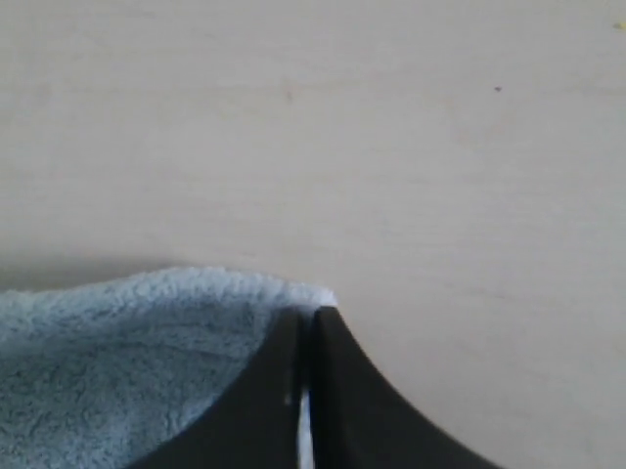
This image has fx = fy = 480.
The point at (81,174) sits 0.137 meters from the camera.
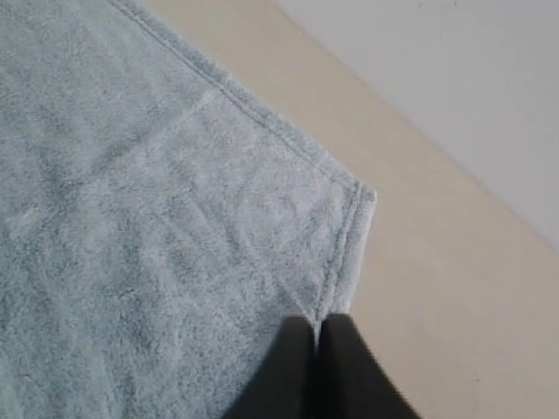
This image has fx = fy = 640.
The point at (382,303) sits 0.438 meters from the camera.
